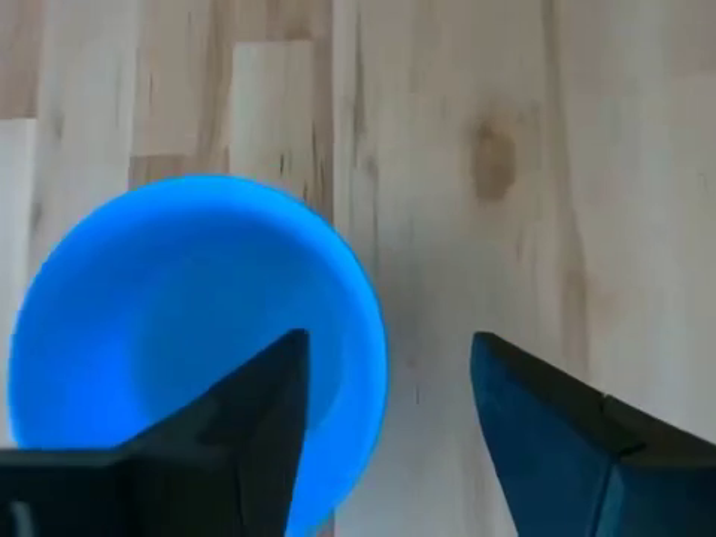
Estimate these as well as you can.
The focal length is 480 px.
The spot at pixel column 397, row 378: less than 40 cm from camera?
Yes.
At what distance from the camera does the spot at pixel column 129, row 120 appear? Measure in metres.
0.207 m.
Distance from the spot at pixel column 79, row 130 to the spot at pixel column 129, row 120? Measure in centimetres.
2.3 cm.
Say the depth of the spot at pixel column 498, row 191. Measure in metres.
0.190 m.
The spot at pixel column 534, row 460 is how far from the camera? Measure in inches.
3.1 in.
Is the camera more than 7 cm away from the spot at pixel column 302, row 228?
Yes.
